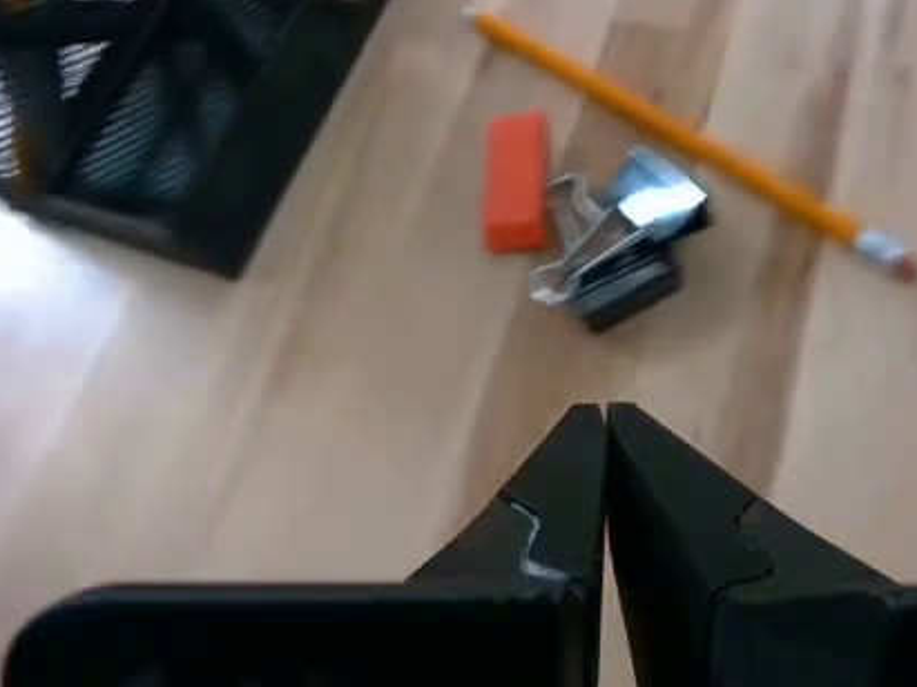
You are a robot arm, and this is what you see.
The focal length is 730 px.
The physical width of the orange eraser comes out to 1.9 centimetres.
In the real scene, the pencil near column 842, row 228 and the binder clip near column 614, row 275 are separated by 6.7 centimetres, point to point.
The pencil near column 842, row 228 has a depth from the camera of 20.9 centimetres.
